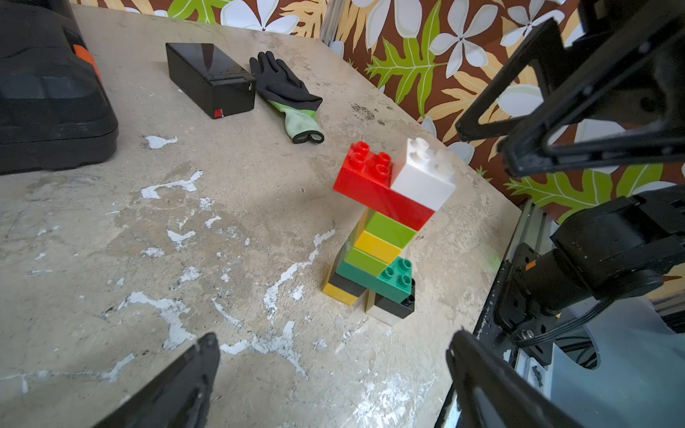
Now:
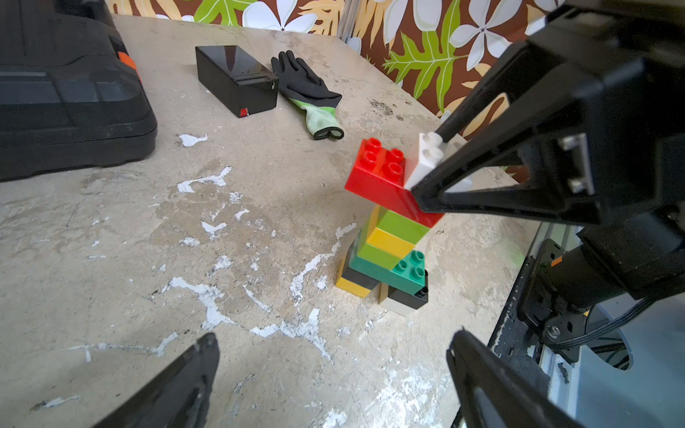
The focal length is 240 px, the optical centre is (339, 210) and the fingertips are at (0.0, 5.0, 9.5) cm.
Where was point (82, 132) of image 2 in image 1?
[26, 132]
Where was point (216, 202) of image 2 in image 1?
[184, 209]
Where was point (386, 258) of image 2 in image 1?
[373, 263]
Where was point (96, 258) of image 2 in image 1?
[41, 273]
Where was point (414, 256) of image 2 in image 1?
[401, 264]
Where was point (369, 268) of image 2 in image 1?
[356, 275]
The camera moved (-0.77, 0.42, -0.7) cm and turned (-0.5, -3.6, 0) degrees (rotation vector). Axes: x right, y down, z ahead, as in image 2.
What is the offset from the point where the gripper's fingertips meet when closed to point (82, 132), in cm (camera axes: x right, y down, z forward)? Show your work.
Match in image 1: (26, 132)
Lens distortion: small
With the camera's turn undone = (26, 132) rotated by (0.5, 3.6, 0) degrees = (63, 136)
Shift in x = 63 − 82 = -19 px
Pixels from centre = 63 − 339 = -276 px
Depth = (focal length × move right − pixels from centre × move ahead) / shift = (240 × (-0.77) − (-276) × (-0.7)) / (-19) = (-184.8 − 193.2) / (-19) = -378 / (-19) = 19.9 cm
Right of the camera ≈ -21.4 cm
Down from the camera ≈ -6.0 cm
From the fingertips = (right, down, depth) − fingertips = (-21.4, -6.0, 19.9) − (0.0, 5.0, 9.5) = (-21.4, -11.0, 10.4) cm
Is that point where the fingertips would close? no
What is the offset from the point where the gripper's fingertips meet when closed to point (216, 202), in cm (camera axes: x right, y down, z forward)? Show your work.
Match in image 1: (184, 209)
Lens distortion: small
With the camera's turn undone = (184, 209) rotated by (0.5, 3.6, 0) degrees = (205, 207)
Shift in x = 205 − 216 = -11 px
Pixels from centre = 205 − 339 = -134 px
Depth = (focal length × move right − pixels from centre × move ahead) / shift = (240 × (-0.77) − (-134) × (-0.7)) / (-11) = (-184.8 − 93.8) / (-11) = -278.6 / (-11) = 25.3 cm
Right of the camera = (x − centre x) × depth / focal length = (216 − 339) × 25.3 / 240 = -13.0 cm
Down from the camera = (y − centre y) × depth / focal length = (202 − 210) × 25.3 / 240 = -0.8 cm
From the fingertips = (right, down, depth) − fingertips = (-13.0, -0.8, 25.3) − (0.0, 5.0, 9.5) = (-13.0, -5.8, 15.8) cm
Is that point where the fingertips would close? no
